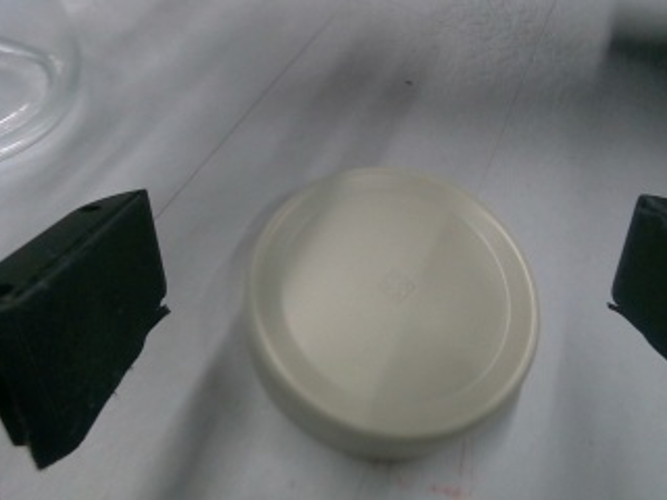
Question: quick q: the round cream lid at (392, 307) under 6 centimetres from the cam?
Options: Yes | No
Answer: No

Question: What's the length of the vector from point (342, 211) to the round cream lid at (392, 307)?
Options: 3.3 centimetres | 6.2 centimetres
Answer: 3.3 centimetres

Question: In three-dimensional space, how far apart are point (230, 388) and point (176, 61)?
Options: 23.9 centimetres | 42.4 centimetres | 75.4 centimetres | 13.5 centimetres
Answer: 13.5 centimetres

Question: Report the point-to-point distance between point (196, 444) and point (109, 421).
Options: 2.3 centimetres | 0.6 centimetres | 4.5 centimetres | 1.2 centimetres
Answer: 2.3 centimetres

Question: How far from point (590, 390) is point (499, 303)?
Options: 7.6 centimetres | 4.5 centimetres
Answer: 4.5 centimetres

Question: What's the distance from my viewpoint to point (176, 61)?
Options: 9.6 centimetres | 18.7 centimetres | 5.0 centimetres | 36.3 centimetres
Answer: 18.7 centimetres

